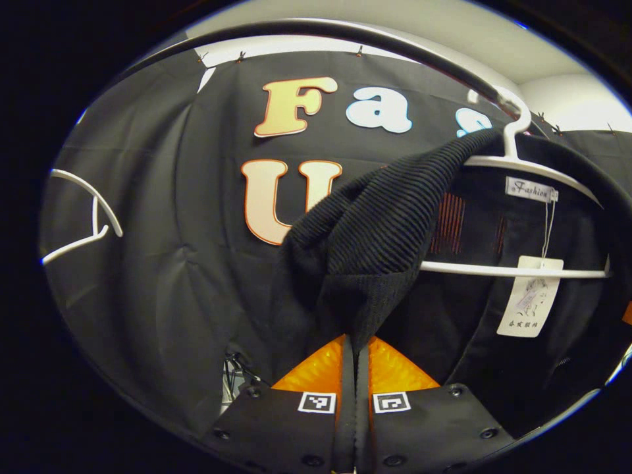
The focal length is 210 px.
What's the distance to the paper tag at pixel (530, 296) from the camera position? Reply in plain English.
Answer: 0.107 meters or so.
What's the distance to the black ribbed knit garment at pixel (369, 230) from the camera position? Reply in plain English.
Answer: 0.129 meters or so.
What's the distance to the surface at (198, 276) from the camera position? Reply in plain English.
Answer: 0.737 meters or so.
